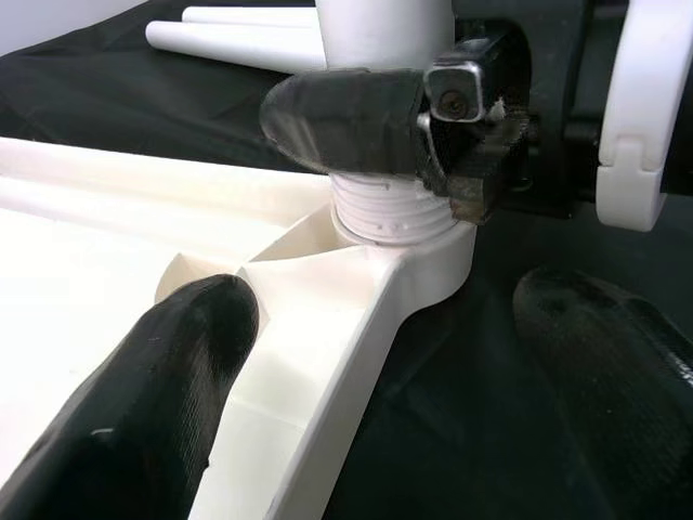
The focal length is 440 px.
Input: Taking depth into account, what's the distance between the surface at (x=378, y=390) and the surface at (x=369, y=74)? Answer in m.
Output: ~0.114 meters
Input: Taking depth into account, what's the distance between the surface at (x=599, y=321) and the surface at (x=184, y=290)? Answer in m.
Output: ~0.075 meters
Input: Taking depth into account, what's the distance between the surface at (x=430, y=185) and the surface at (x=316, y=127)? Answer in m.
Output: ~0.034 meters
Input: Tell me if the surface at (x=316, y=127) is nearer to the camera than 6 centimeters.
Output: No
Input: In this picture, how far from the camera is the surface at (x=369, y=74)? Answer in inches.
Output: ~4.2 inches
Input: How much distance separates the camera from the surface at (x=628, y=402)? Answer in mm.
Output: ~66 millimeters
